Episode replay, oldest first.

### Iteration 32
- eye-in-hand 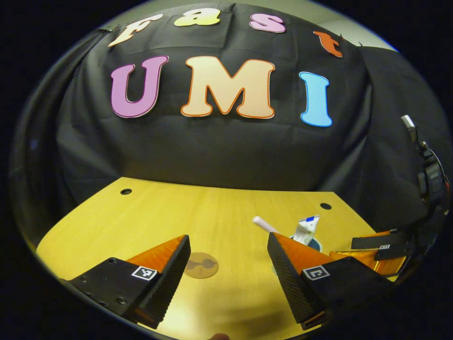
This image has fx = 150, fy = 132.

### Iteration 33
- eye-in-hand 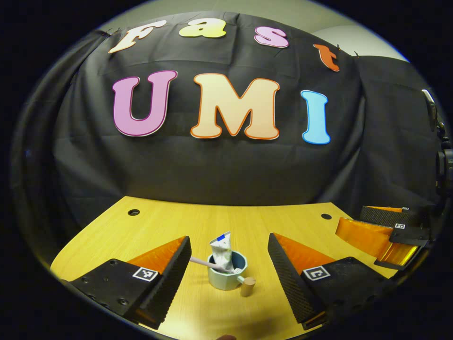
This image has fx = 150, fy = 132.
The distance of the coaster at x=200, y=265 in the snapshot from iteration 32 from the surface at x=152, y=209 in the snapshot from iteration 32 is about 0.286 m.
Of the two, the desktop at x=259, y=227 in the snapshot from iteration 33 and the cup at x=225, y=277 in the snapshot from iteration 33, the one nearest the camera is the cup.
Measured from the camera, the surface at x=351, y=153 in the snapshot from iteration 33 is 0.597 m away.
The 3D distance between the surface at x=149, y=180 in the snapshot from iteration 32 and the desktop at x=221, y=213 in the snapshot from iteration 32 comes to 0.418 m.
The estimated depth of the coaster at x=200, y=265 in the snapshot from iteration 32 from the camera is 0.262 m.
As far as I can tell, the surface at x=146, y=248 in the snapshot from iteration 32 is 0.277 m from the camera.
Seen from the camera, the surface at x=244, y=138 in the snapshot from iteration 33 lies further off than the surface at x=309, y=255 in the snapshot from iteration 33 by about 0.488 m.
